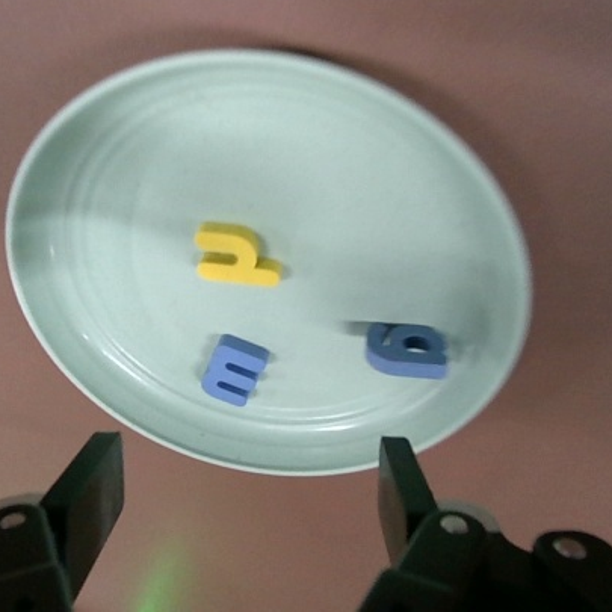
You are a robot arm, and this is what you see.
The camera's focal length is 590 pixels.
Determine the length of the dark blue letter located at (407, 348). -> 32 millimeters
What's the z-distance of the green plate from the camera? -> 228 millimeters
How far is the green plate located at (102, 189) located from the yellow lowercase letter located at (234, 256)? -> 58 millimeters
